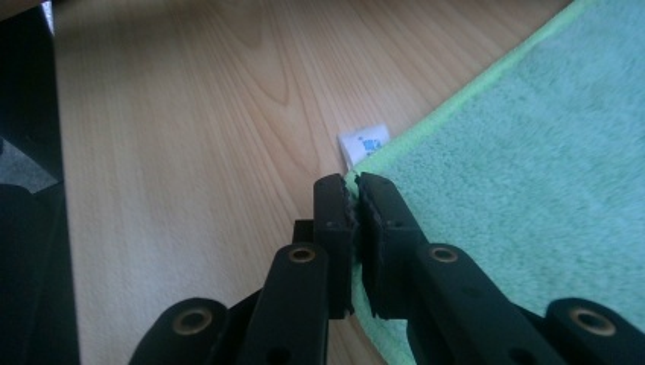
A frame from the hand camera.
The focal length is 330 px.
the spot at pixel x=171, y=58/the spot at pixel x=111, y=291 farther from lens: The spot at pixel x=171, y=58
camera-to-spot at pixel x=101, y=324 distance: 11.6 centimeters
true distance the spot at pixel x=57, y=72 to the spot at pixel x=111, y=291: 12.5 centimeters
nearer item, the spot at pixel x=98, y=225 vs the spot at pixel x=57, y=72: The spot at pixel x=98, y=225
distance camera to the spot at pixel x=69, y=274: 13.7 centimeters
